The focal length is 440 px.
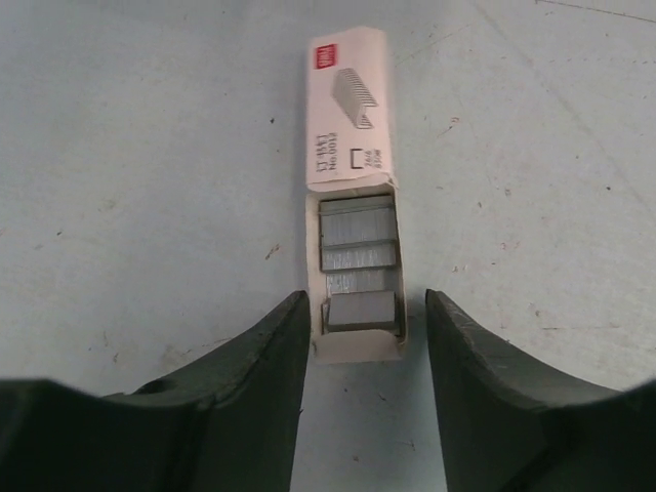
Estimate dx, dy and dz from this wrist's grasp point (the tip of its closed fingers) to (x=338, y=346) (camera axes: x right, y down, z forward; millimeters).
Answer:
(-10, 16, 3)

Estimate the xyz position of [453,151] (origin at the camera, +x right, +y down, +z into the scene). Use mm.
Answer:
(47, -35, 159)

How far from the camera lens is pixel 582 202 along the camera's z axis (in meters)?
0.14

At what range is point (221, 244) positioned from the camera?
17.8 centimetres

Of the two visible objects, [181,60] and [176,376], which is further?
[181,60]

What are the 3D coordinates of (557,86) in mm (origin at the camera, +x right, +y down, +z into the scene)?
(84, -58, 152)

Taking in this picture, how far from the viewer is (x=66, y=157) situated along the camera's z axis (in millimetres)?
206

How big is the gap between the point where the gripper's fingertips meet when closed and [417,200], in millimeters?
41

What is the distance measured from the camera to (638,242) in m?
0.14

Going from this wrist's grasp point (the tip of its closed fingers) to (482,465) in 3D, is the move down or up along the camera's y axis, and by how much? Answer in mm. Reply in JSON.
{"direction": "down", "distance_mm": 17}

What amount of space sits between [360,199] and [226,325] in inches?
2.74

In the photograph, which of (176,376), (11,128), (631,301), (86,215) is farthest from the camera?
(11,128)

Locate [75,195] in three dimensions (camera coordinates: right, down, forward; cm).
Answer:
(-10.8, -2.2, 20.1)

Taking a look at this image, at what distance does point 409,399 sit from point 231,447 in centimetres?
9.6

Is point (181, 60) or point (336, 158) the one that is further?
point (181, 60)

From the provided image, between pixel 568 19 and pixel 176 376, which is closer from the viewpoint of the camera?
pixel 176 376

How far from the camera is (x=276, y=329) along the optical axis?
107mm

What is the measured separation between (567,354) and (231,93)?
0.535ft

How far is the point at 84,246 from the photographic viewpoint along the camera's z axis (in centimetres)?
19.5

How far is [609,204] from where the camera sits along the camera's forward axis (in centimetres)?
14.1

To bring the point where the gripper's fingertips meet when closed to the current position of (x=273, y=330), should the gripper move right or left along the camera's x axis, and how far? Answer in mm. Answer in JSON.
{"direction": "left", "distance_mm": 27}

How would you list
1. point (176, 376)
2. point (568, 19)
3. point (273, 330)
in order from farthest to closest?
point (568, 19), point (273, 330), point (176, 376)

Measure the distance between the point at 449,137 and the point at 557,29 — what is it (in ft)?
0.19

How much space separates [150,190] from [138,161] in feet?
0.05

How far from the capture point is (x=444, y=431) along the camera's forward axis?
10.3 centimetres

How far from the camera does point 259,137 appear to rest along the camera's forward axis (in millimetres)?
182

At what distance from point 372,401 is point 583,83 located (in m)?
0.14
